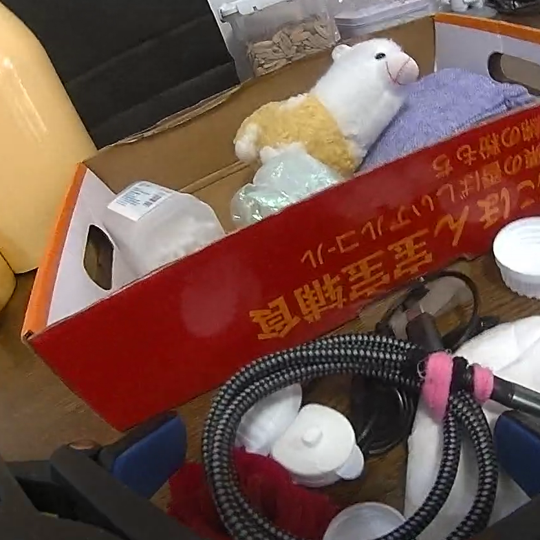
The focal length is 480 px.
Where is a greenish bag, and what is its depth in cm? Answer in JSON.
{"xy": [280, 182], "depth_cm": 22.8}
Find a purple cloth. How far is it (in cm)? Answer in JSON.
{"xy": [449, 104], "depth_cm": 28.8}
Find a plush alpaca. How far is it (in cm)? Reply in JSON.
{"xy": [339, 110], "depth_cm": 27.0}
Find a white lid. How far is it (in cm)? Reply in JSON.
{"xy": [539, 253], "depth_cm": 19.9}
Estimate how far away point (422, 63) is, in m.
0.387
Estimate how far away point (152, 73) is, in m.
0.453
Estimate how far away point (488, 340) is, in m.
0.177
